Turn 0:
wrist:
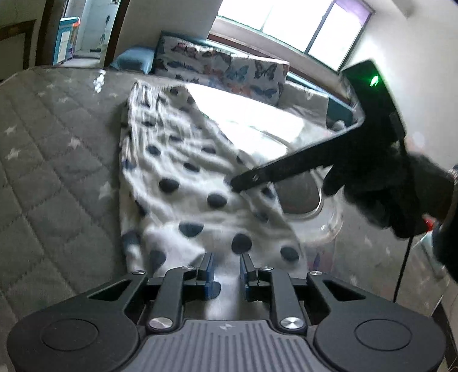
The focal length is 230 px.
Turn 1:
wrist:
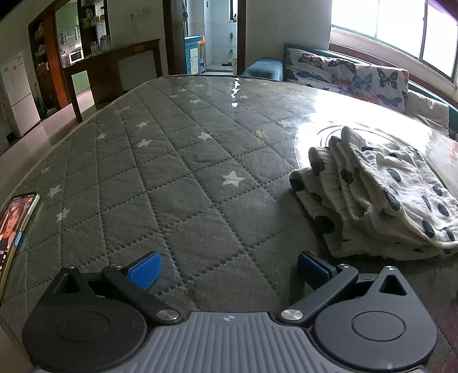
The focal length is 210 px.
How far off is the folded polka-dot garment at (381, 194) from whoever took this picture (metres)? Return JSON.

{"value_m": 0.13}

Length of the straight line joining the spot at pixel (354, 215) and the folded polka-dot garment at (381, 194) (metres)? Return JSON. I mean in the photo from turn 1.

{"value_m": 0.03}

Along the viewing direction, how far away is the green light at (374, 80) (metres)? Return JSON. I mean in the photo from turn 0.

{"value_m": 0.15}

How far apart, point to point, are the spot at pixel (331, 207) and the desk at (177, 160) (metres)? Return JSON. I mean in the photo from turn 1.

{"value_m": 0.18}

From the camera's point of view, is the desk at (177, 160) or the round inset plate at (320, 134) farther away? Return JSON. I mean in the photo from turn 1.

{"value": "round inset plate"}

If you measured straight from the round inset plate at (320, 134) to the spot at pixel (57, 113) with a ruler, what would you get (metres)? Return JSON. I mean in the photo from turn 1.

{"value_m": 4.42}

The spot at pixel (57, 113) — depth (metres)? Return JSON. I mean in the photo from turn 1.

{"value_m": 2.74}

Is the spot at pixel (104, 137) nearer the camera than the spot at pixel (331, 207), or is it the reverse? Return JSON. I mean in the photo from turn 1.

{"value": "spot at pixel (331, 207)"}

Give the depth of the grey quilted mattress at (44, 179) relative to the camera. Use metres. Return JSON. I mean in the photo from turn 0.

{"value_m": 0.18}

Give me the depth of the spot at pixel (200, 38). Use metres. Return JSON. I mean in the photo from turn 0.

{"value_m": 1.73}

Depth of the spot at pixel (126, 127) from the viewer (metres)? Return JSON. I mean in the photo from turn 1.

{"value_m": 0.33}

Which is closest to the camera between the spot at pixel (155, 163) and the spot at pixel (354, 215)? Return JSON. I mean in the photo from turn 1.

{"value": "spot at pixel (354, 215)"}

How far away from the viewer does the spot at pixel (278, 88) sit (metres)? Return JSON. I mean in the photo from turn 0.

{"value_m": 1.96}

